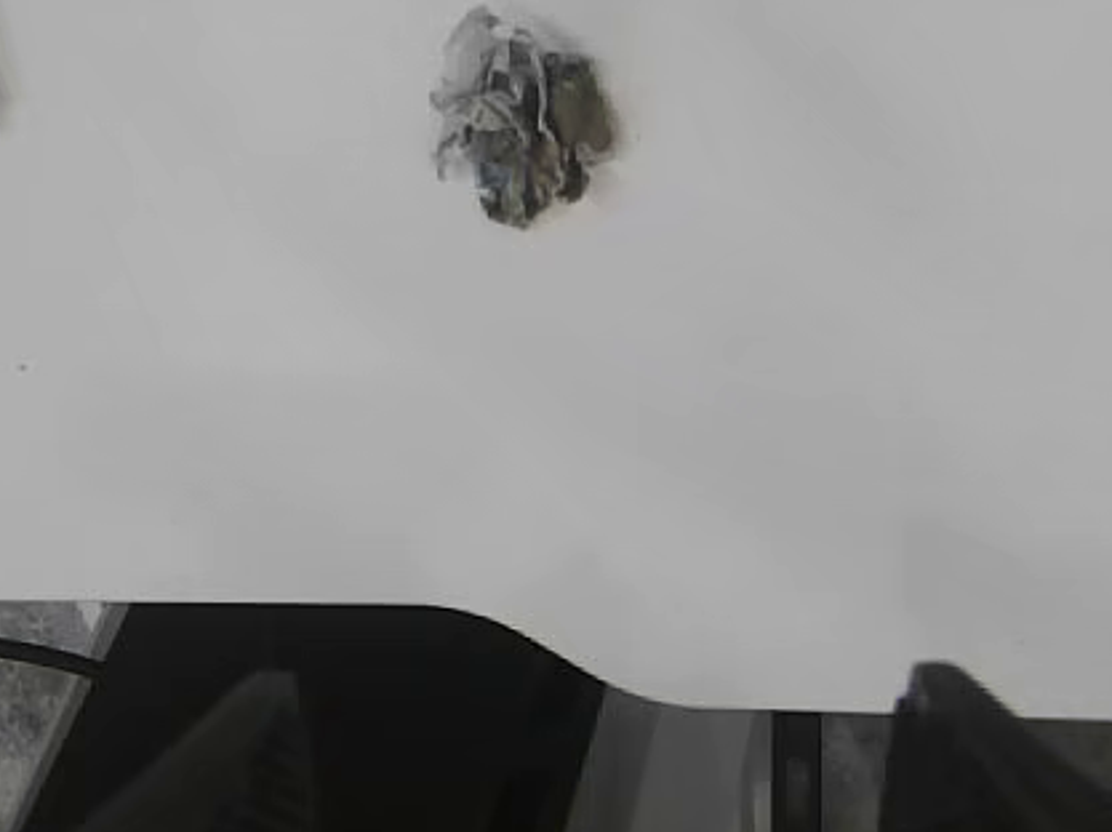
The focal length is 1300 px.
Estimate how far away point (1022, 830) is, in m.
0.09
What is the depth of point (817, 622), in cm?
29.0
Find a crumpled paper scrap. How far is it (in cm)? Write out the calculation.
Location: (518, 116)
Endpoints: (471, 182), (564, 42)
Size in pixels = √((564 - 471)² + (182 - 42)²) = 168 px
Physical size ≈ 3.4 cm
Distance from the camera = focal length × physical size / size in pixels = 1300 × 3.4 / 168 = 26.3 cm
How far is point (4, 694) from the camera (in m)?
1.17
